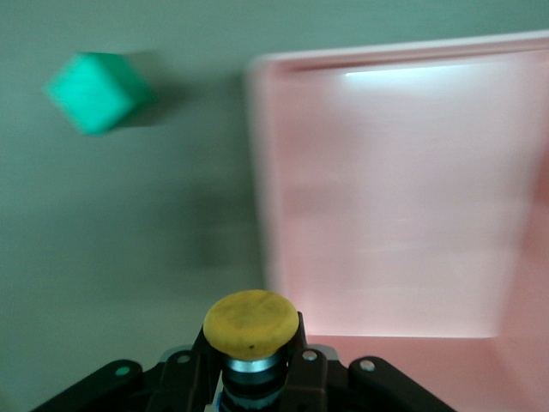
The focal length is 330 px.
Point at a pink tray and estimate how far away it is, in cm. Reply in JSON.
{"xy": [403, 154], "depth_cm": 30.7}
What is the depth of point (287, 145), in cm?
31.6
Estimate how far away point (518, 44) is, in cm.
25.7
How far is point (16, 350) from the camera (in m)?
0.479
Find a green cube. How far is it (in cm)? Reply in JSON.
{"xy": [98, 89], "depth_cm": 26.5}
